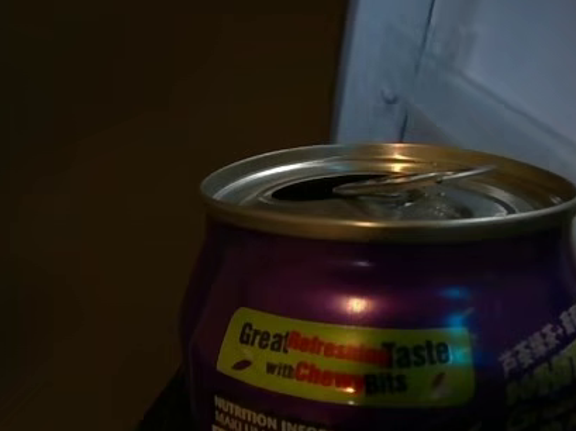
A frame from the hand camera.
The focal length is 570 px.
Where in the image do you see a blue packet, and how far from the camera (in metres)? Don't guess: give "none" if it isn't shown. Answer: none
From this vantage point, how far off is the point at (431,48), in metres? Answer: 0.650
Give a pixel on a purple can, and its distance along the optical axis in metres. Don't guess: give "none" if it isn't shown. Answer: (386,376), 0.054 m
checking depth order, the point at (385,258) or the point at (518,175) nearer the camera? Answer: point at (385,258)
